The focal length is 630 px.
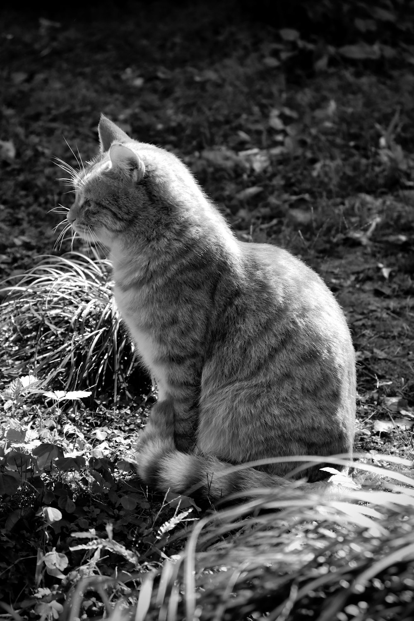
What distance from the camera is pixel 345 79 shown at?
7.33m

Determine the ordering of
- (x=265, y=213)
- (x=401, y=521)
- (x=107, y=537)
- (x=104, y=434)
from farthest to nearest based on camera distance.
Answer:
1. (x=265, y=213)
2. (x=104, y=434)
3. (x=107, y=537)
4. (x=401, y=521)

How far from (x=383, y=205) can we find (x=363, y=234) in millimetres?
480

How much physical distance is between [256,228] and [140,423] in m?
2.21

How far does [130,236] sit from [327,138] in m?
3.79

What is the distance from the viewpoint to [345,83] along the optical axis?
7.30 metres

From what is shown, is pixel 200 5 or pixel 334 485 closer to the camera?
pixel 334 485

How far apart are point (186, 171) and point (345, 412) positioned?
154 cm

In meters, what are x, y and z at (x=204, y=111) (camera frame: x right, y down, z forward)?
(-0.02, -2.17, 6.88)

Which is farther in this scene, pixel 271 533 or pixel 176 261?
pixel 176 261

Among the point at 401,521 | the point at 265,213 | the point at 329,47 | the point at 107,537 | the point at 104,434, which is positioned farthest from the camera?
the point at 329,47

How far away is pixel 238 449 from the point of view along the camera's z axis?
3.16 meters

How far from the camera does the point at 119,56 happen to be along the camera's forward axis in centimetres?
779

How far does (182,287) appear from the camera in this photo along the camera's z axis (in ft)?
10.5

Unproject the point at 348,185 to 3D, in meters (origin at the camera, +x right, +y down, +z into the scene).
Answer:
(1.31, -1.16, 5.83)

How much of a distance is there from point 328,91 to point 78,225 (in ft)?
15.9

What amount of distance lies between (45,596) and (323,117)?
5.66 meters

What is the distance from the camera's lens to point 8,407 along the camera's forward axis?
133 inches

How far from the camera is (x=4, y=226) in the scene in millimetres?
5414

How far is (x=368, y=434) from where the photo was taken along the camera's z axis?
368 centimetres

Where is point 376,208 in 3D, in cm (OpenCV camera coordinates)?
(150, -90, 557)

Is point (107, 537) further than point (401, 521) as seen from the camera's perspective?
Yes

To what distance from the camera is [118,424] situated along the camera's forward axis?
3686mm
